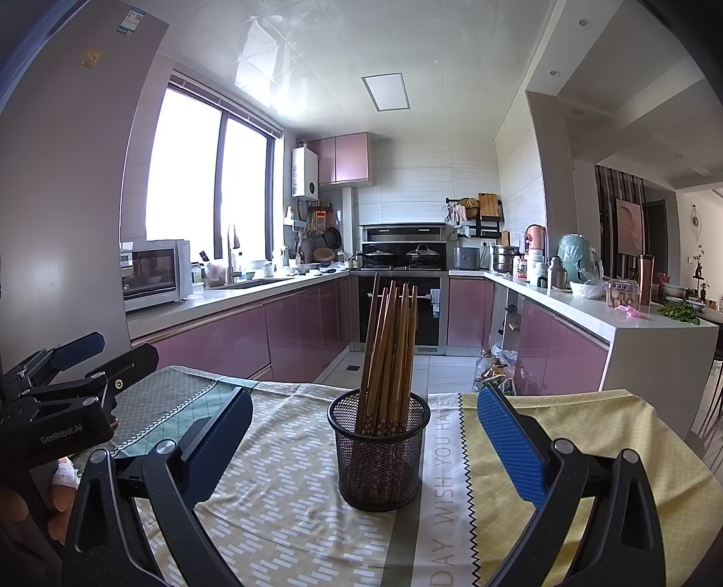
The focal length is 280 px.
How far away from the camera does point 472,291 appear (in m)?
2.332

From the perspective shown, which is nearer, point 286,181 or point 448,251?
point 286,181

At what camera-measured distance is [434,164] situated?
267.3cm

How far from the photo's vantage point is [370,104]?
1.927 meters

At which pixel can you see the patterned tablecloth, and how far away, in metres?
(289,497), 0.230 metres

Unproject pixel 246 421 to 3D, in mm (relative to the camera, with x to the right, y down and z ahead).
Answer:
(-47, 44, 99)

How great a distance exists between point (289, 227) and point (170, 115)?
61.44 inches

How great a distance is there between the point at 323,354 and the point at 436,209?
1.931 m

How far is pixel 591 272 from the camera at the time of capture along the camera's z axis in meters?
1.208

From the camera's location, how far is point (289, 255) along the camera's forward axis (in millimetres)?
2510

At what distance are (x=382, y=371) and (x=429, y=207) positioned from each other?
2.872 m

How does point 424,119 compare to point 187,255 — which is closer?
point 187,255

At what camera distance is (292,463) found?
11.12 inches

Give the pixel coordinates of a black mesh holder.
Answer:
(378,452)

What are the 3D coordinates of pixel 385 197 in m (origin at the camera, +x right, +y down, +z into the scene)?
(0.239, -1.275, 2.886)

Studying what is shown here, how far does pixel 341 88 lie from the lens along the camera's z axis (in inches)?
64.37

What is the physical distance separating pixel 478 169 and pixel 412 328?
9.965 feet

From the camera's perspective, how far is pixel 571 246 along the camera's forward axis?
128.0cm

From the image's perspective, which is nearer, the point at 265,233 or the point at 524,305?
the point at 524,305
